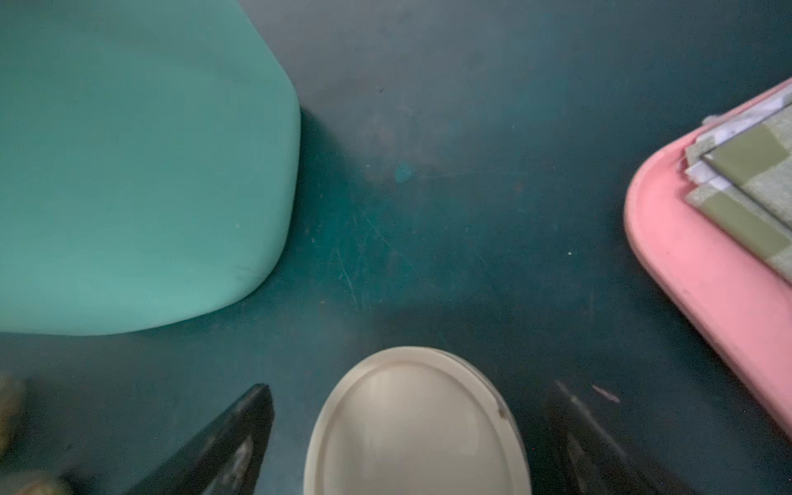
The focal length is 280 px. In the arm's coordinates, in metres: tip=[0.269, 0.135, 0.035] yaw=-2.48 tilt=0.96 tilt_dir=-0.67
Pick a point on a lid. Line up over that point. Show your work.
Lid: at (416, 428)
Going straight down, the gripper lands at: (417, 398)
Gap right in the picture ≈ 0.000 m
Gap up in the picture ≈ -0.009 m
Picture right, in the arm's axes = (cos(yaw), sin(yaw)) = (cos(-2.48), sin(-2.48)) = (-0.789, -0.614)
Picture up, in the arm's axes = (-sin(yaw), cos(yaw)) = (0.614, -0.789)
Move = gap right * picture right + gap up * picture up = 0.000 * (-0.789, -0.614) + (-0.009) * (0.614, -0.789) = (-0.006, 0.007) m
Goal = tip + move = (0.269, 0.135) + (-0.006, 0.007) = (0.263, 0.142) m
Length of the move = sqrt((-0.006)^2 + 0.007^2) = 0.009 m
Lined up before moving (within 0.02 m)? 0.009 < 0.02, so yes
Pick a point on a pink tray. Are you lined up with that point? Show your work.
Pink tray: at (732, 296)
Going straight down, the gripper lands at: (417, 398)
Gap right in the picture ≈ 0.110 m
Gap up in the picture ≈ 0.030 m
Picture right, in the arm's axes = (cos(yaw), sin(yaw)) = (cos(-2.48), sin(-2.48)) = (-0.789, -0.614)
Picture up, in the arm's axes = (-sin(yaw), cos(yaw)) = (0.614, -0.789)
Move = gap right * picture right + gap up * picture up = 0.110 * (-0.789, -0.614) + 0.030 * (0.614, -0.789) = (-0.068, -0.091) m
Goal = tip + move = (0.269, 0.135) + (-0.068, -0.091) = (0.201, 0.044) m
Length of the move = sqrt((-0.068)^2 + (-0.091)^2) = 0.114 m
Lined up (within 0.02 m)? 0.114 >= 0.02, so no
